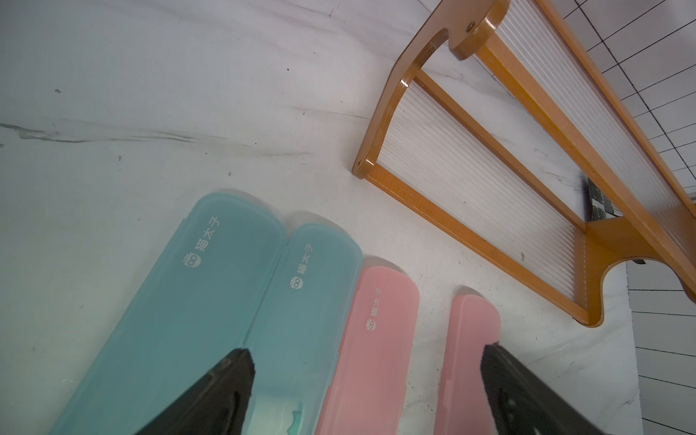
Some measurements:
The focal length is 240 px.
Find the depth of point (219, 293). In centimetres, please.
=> approx. 17.9 cm
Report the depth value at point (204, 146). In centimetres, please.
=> approx. 20.9 cm
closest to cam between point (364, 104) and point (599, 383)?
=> point (364, 104)
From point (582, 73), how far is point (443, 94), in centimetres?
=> approx. 15.3 cm
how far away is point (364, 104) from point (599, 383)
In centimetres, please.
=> approx. 62.1 cm
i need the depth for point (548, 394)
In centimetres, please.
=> approx. 6.7 cm
